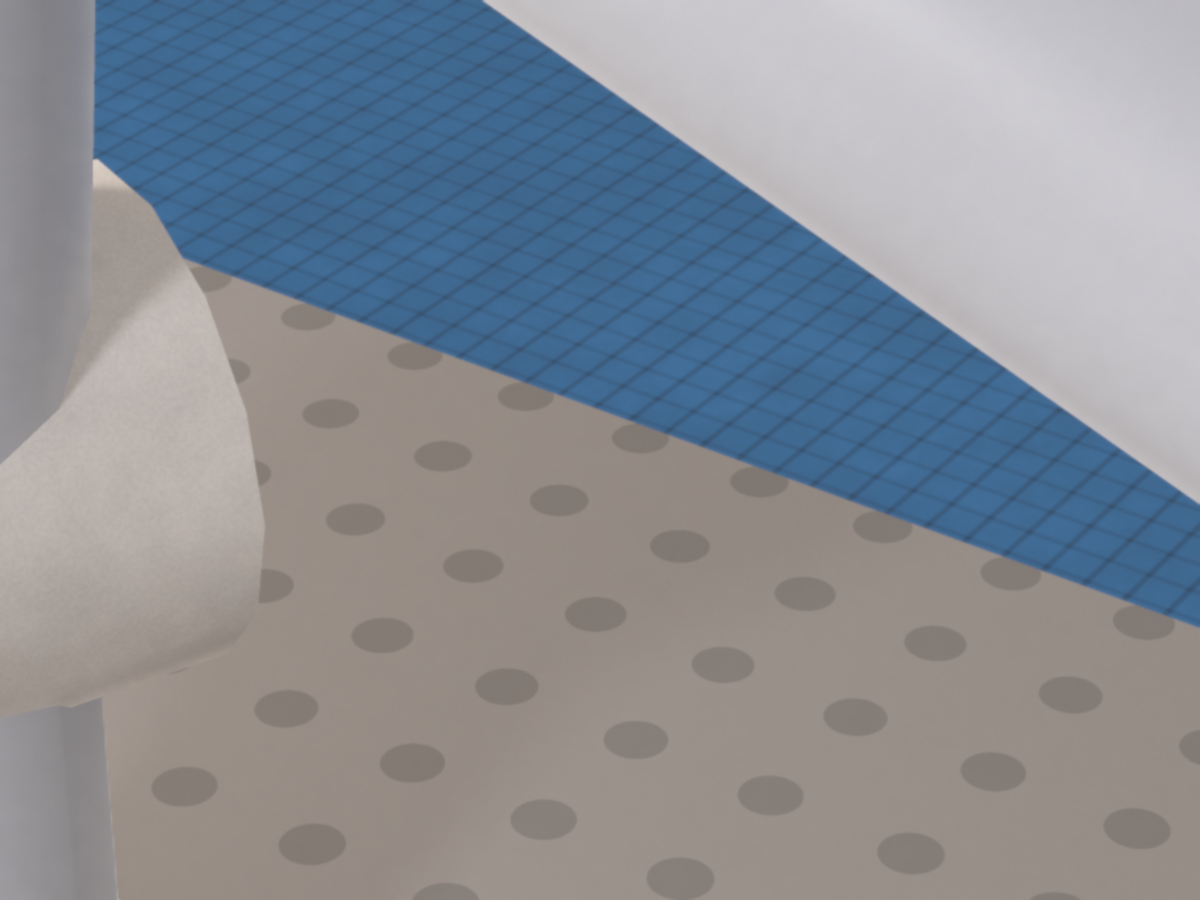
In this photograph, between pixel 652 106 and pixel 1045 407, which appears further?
pixel 1045 407

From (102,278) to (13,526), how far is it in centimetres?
5.0

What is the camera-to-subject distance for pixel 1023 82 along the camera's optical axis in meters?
0.495

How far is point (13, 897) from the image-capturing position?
0.723m

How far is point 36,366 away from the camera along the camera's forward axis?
0.663 meters

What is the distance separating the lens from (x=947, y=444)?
7.835 feet

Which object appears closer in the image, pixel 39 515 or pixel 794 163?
pixel 794 163

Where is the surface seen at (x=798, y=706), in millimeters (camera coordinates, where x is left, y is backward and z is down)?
(-51, -955, 65)

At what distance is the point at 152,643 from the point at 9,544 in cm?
4.3

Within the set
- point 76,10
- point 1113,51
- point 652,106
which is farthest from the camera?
point 76,10

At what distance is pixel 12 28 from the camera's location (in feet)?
2.008

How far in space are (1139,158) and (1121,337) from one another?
2.6cm

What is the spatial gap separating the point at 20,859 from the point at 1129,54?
318 millimetres

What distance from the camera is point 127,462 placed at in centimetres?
68.0

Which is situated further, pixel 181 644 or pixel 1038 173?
pixel 181 644

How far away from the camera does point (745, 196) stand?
2672 mm

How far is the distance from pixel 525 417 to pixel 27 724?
38.2cm

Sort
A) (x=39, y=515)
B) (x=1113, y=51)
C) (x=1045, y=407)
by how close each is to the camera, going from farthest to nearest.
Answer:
(x=1045, y=407)
(x=39, y=515)
(x=1113, y=51)

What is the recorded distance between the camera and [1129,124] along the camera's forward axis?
0.493 m

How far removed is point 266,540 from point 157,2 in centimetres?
197.6

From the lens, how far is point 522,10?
531mm

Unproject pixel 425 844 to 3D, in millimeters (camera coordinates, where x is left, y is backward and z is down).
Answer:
(42, -906, 95)

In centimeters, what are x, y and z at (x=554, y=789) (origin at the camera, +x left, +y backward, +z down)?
(1.1, -92.5, 8.4)
